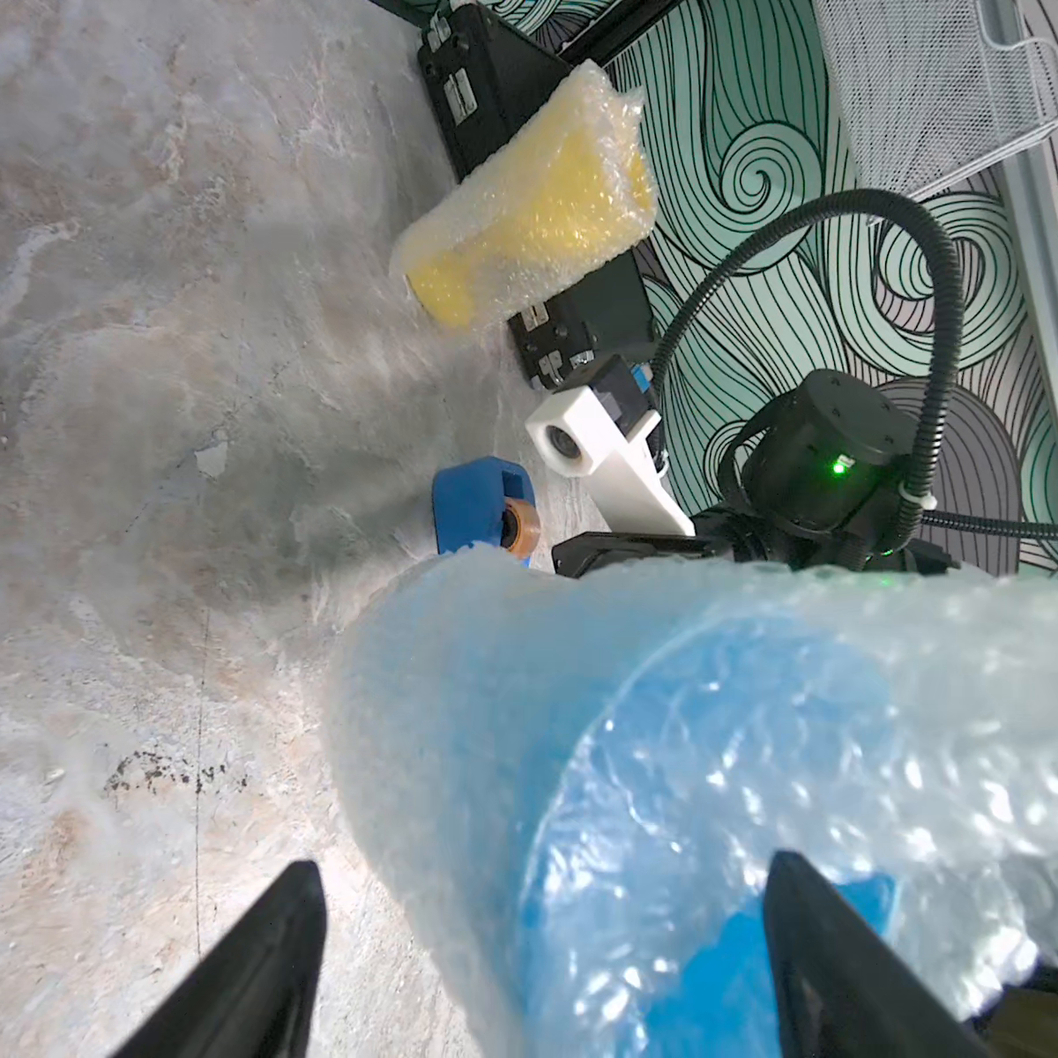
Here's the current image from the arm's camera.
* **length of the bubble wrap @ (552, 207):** 0.179 m
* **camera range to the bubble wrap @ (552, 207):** 0.367 m
